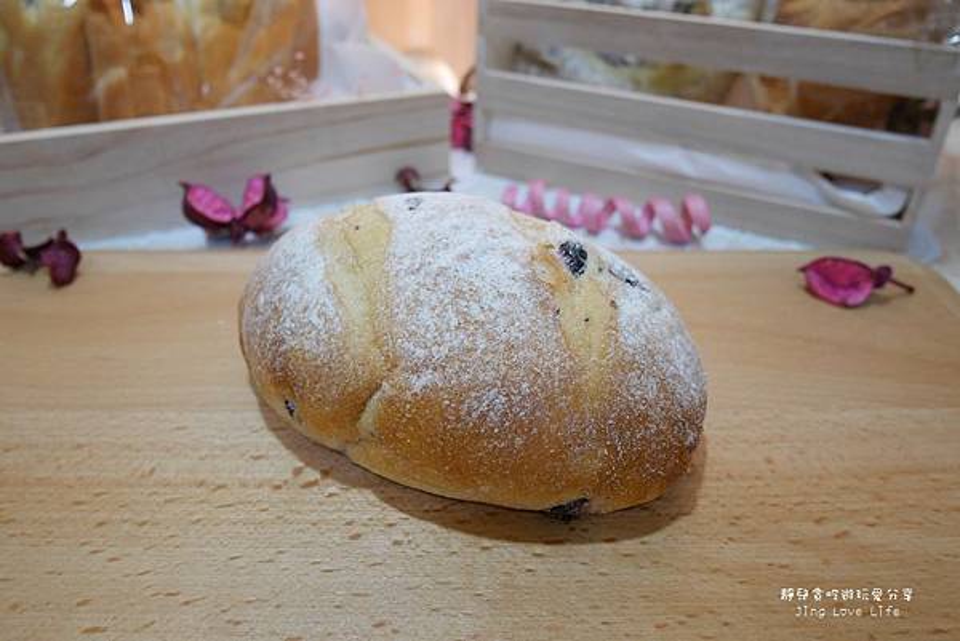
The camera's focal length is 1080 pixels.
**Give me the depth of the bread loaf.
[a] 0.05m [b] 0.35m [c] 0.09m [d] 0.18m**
b

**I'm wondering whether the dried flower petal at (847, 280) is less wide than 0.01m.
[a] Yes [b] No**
b

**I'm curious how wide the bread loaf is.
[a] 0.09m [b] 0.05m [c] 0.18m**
a

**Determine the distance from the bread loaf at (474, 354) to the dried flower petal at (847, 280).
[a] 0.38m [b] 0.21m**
b

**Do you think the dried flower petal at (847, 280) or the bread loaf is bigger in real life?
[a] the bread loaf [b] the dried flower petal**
a

